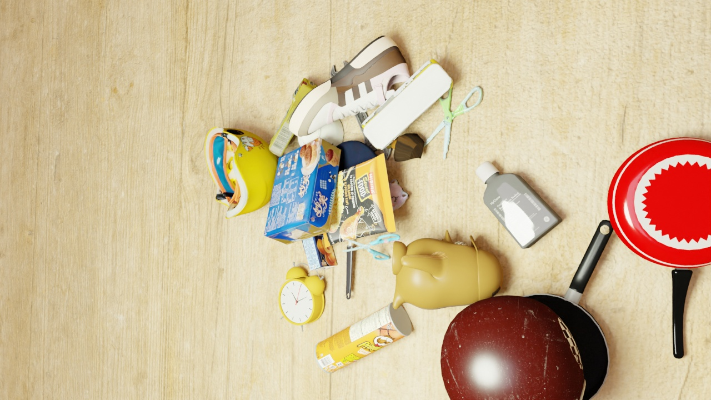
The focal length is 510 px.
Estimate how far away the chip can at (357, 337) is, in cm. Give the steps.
Opposite edges: (316, 360), (408, 314)
Real span across the view ≈ 22.2 cm
Span in pixels = √((408 - 316)² + (360 - 314)²) = 103 px
Distance from the camera = focal length · real span / span in pixels = 510 · 22.2 / 103 = 109.9 cm
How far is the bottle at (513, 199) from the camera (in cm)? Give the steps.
Opposite edges: (482, 163), (543, 236)
Real span across the view ≈ 17.9 cm
Span in pixels = √((543 - 482)² + (236 - 163)²) = 95 px
Distance from the camera = focal length · real span / span in pixels = 510 · 17.9 / 95 = 96.1 cm
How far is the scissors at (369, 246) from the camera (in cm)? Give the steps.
Opposite edges: (348, 247), (399, 240)
Real span across the view ≈ 10.8 cm
Span in pixels = √((399 - 348)² + (247 - 240)²) = 51 px
Distance from the camera = focal length · real span / span in pixels = 510 · 10.8 / 51 = 108.0 cm
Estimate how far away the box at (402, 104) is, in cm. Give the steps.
Opposite edges: (368, 141), (444, 69)
Real span across the view ≈ 21.9 cm
Span in pixels = √((444 - 368)² + (141 - 69)²) = 105 px
Distance from the camera = focal length · real span / span in pixels = 510 · 21.9 / 105 = 106.4 cm
